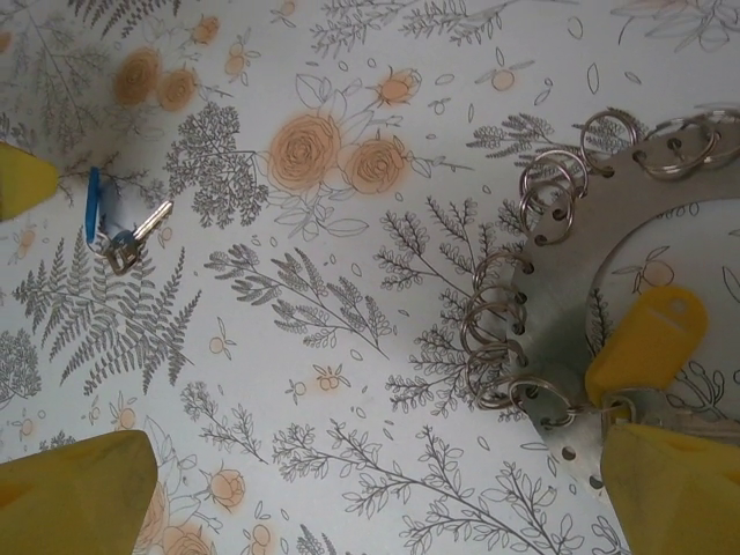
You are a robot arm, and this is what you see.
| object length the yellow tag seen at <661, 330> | 40 mm |
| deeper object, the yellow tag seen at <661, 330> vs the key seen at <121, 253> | The key |
